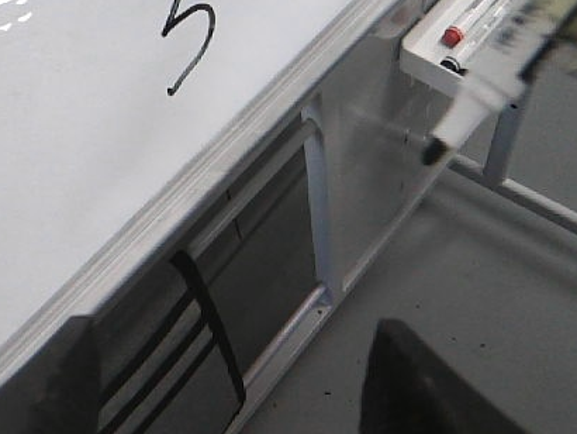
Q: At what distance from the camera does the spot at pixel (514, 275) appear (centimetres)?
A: 120.0 centimeters.
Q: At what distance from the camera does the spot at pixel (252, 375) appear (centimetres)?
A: 67.8 centimeters.
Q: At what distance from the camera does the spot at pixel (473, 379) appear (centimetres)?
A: 111.3 centimeters.
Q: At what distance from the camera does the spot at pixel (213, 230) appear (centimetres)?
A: 45.4 centimeters.
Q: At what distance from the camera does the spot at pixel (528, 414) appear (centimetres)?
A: 108.0 centimeters.
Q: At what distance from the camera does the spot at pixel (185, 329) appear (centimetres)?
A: 47.1 centimeters.
